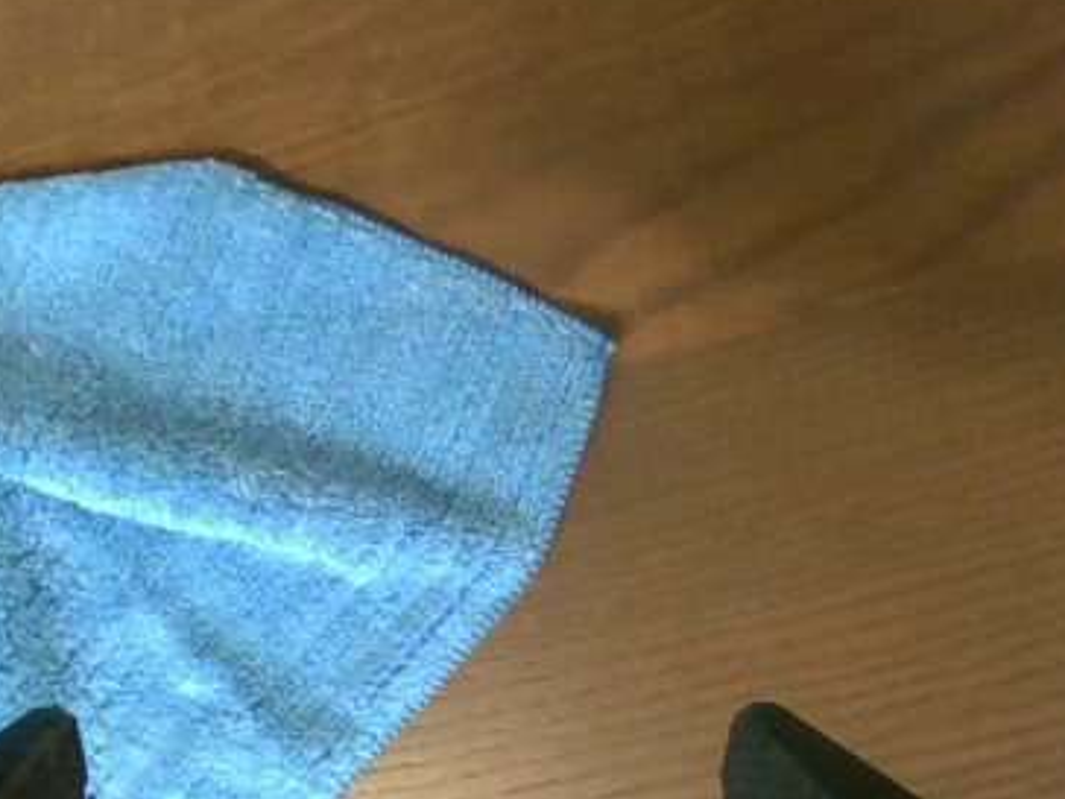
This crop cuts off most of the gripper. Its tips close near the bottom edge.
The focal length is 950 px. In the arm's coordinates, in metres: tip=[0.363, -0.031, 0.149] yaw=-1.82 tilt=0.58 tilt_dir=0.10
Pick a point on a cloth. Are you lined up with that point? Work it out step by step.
Cloth: at (150, 428)
Where the gripper would land: (527, 637)
Gap right in the picture ≈ -0.102 m
Gap up in the picture ≈ 0.056 m
Picture right, in the arm's axes = (cos(yaw), sin(yaw)) = (cos(-1.82), sin(-1.82)) = (-0.247, -0.969)
Picture up, in the arm's axes = (-sin(yaw), cos(yaw)) = (0.969, -0.247)
Move = gap right × picture right + gap up × picture up = -0.102 × (-0.247, -0.969) + 0.056 × (0.969, -0.247) = (0.079, 0.085) m
Target = tip + move = (0.363, -0.031) + (0.079, 0.085) = (0.442, 0.054) m
Distance to move = √(0.079² + 0.085²) = 0.116 m
Lined up (within 0.02 m)? 0.116 ≥ 0.02, so no
